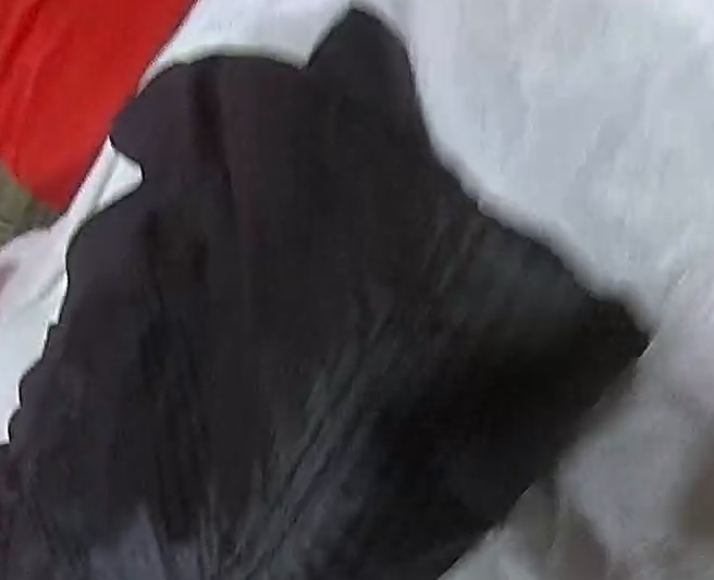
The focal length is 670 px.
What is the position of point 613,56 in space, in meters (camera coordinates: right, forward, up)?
(0.077, 0.185, 0.075)

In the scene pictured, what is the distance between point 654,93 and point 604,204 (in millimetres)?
38

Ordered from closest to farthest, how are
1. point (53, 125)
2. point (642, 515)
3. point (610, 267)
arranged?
point (642, 515), point (610, 267), point (53, 125)

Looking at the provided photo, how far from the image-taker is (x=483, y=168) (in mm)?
210

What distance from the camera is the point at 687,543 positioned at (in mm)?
118

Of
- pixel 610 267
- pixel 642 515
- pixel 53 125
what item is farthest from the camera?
pixel 53 125

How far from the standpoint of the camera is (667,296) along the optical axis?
14.5 cm

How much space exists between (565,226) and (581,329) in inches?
2.00

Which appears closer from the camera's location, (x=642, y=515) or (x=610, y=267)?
(x=642, y=515)

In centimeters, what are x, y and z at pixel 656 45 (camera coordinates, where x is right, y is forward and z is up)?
(8.7, 17.4, 7.6)

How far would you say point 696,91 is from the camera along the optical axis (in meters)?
0.16

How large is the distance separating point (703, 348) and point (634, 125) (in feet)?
0.22

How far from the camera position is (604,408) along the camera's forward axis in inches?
5.75

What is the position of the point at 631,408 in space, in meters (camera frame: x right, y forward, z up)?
(0.063, 0.141, -0.024)

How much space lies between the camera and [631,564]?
0.12 meters

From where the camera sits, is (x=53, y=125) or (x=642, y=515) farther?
(x=53, y=125)

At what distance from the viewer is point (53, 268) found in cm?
62.4

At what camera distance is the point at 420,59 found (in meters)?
0.26

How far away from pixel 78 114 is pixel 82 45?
0.08 metres

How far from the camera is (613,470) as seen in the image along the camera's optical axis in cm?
13.7

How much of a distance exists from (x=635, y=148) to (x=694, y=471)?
87 millimetres
